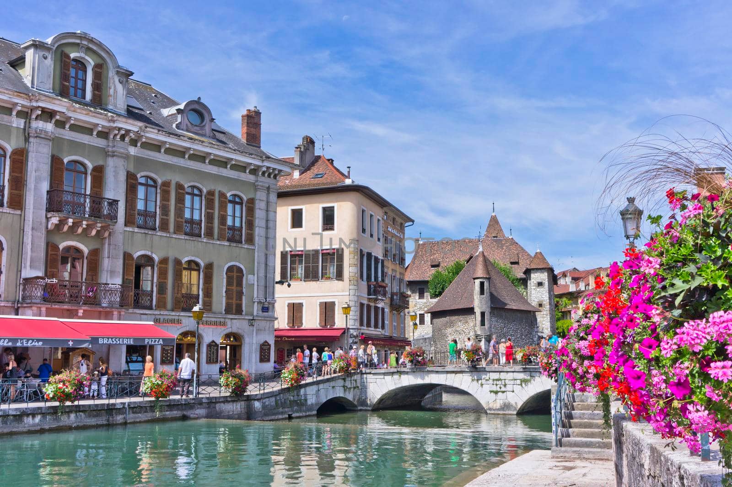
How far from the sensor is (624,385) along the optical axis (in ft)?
13.3

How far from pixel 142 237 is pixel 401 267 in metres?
24.8

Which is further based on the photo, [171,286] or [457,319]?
[457,319]

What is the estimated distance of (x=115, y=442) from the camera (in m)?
16.5

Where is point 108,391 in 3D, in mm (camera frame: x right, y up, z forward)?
(-7633, -4383, 21922)

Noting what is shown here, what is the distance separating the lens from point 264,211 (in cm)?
3144

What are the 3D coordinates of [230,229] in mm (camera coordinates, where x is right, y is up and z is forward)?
(-5530, 561, 30234)

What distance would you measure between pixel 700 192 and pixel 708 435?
1.21 m

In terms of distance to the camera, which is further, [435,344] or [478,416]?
[435,344]

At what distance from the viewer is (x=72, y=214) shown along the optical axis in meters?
24.7

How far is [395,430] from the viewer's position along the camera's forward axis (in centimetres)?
2159

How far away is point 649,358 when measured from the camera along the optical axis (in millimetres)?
3451

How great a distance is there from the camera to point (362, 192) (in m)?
41.1

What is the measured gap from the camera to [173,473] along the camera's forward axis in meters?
12.8

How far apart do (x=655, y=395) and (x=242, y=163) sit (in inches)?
1109

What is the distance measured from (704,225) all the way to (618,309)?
64.6 inches

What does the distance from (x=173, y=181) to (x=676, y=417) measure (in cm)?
2665

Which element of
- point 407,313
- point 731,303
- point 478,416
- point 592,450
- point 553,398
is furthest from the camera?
point 407,313

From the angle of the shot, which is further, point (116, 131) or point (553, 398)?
point (116, 131)

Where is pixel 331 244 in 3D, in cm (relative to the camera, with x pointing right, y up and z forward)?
(-191, -7, 4034)

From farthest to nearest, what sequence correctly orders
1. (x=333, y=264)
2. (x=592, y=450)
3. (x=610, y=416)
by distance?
(x=333, y=264)
(x=592, y=450)
(x=610, y=416)

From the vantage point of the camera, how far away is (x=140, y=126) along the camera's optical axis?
1054 inches

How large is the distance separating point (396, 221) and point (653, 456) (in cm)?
4463
